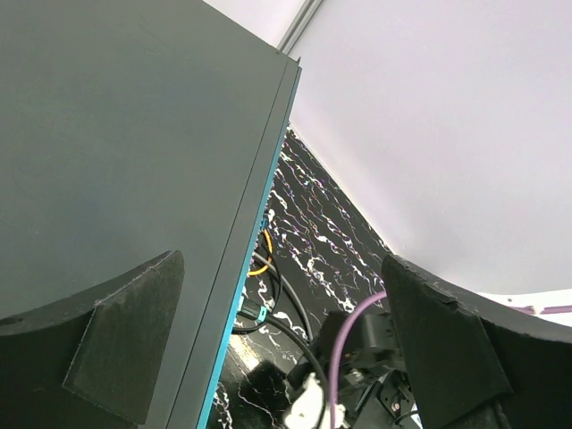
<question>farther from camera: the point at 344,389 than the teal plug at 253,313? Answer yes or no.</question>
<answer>no</answer>
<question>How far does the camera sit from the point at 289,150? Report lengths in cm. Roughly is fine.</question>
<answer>88 centimetres.</answer>
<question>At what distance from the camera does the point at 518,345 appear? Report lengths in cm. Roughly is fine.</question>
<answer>Approximately 6 centimetres.</answer>
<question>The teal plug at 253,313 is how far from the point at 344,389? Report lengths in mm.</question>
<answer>~213 millimetres</answer>
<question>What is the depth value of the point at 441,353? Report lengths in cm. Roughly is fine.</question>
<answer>It's about 10 centimetres away.</answer>
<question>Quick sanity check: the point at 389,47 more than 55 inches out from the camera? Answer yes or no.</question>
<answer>no</answer>
